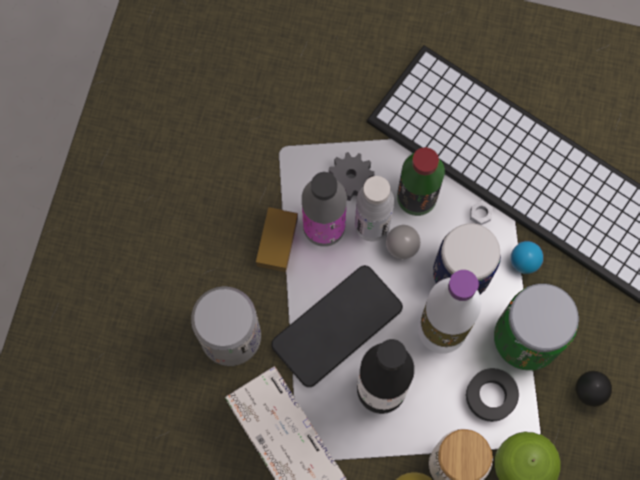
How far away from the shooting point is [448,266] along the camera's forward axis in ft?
4.439

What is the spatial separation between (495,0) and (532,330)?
1.608 ft

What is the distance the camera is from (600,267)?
1442mm

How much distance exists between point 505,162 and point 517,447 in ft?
1.200

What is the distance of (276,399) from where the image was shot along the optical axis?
4.418 feet

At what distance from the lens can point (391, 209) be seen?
4.508 ft

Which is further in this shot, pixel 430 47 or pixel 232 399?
pixel 430 47

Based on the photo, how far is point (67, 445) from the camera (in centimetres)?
139.8

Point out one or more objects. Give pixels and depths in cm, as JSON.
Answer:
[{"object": "keyboard", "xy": [518, 166], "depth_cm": 147.7}, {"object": "jar", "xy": [468, 254], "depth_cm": 135.5}]

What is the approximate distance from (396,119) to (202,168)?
25.6 centimetres

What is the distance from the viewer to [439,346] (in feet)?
4.557

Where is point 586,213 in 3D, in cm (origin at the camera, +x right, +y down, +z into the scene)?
(33.3, -3.3, 145.9)

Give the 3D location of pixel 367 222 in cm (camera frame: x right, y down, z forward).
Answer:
(5.7, -2.1, 139.4)

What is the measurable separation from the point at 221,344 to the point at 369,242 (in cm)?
25.4

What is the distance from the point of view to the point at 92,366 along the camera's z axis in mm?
1425

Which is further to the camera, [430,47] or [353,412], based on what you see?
[430,47]

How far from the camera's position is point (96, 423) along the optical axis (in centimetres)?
140.6
